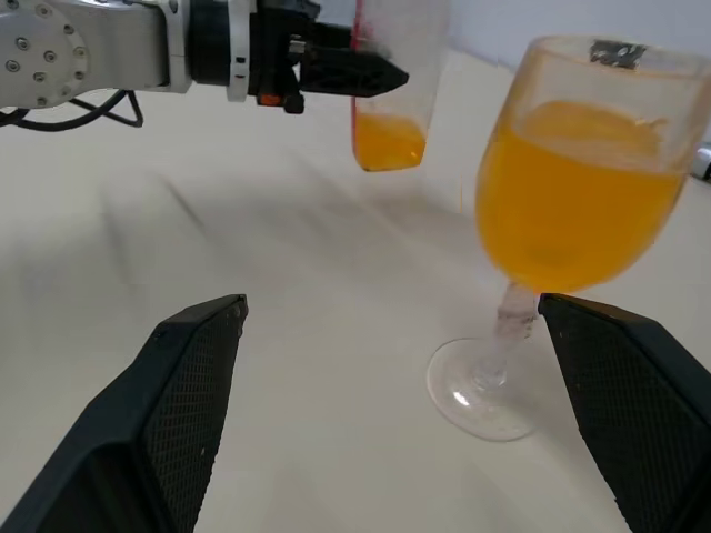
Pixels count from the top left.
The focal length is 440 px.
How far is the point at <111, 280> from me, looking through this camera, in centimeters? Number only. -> 28.9
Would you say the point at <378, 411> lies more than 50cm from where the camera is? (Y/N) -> N
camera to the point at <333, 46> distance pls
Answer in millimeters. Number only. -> 292
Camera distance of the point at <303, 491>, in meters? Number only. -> 0.191
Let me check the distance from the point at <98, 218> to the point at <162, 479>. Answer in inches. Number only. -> 13.2
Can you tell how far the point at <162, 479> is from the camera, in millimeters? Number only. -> 61
